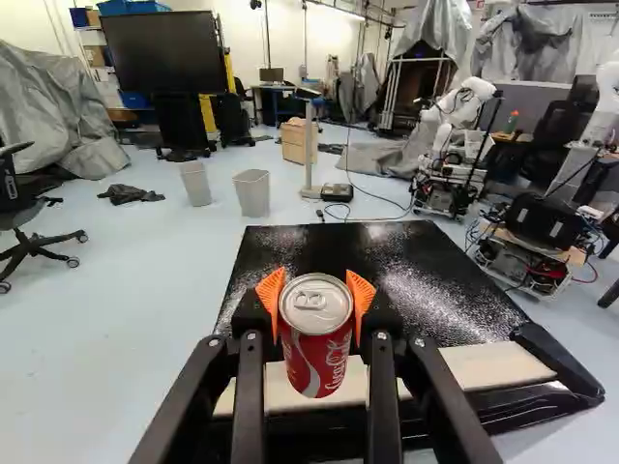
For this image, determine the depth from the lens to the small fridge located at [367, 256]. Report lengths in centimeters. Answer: 47.2 centimeters
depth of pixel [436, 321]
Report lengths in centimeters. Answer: 34.1 centimeters
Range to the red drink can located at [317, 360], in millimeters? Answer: 179 millimeters
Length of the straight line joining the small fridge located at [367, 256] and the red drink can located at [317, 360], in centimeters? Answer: 31.6 centimeters
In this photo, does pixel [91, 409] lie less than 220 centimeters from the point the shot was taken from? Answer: Yes
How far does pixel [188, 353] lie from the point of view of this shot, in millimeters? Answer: 1108 millimeters
